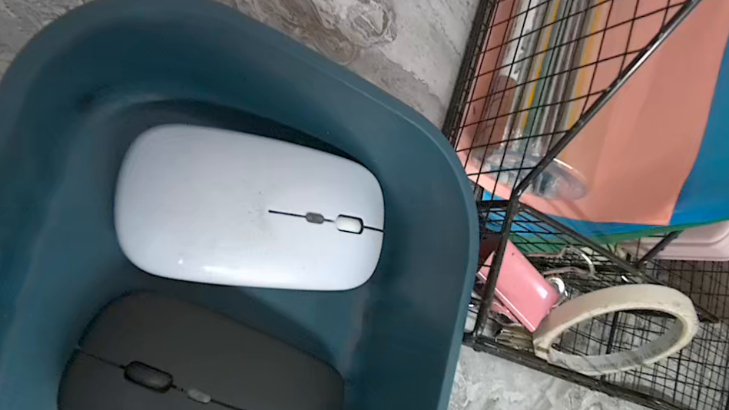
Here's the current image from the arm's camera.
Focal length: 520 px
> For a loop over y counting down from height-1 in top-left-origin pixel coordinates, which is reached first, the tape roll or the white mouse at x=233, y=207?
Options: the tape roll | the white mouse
the tape roll
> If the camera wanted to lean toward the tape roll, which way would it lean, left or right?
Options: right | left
right
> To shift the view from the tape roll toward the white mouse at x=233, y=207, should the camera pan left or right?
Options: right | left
left
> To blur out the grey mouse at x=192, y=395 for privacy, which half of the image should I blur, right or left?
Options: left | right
left
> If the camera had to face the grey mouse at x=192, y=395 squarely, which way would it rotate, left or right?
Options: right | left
left
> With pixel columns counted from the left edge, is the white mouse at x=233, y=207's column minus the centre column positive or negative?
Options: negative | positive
negative
